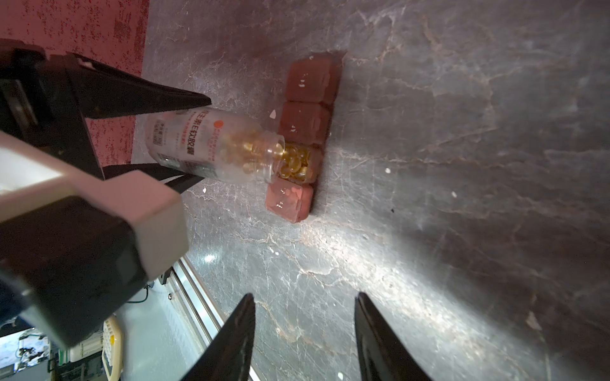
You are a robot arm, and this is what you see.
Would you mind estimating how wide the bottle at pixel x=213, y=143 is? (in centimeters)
Around 4.6cm.

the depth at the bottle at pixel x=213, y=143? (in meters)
Around 0.143m.

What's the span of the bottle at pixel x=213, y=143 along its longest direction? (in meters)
Around 0.096m.

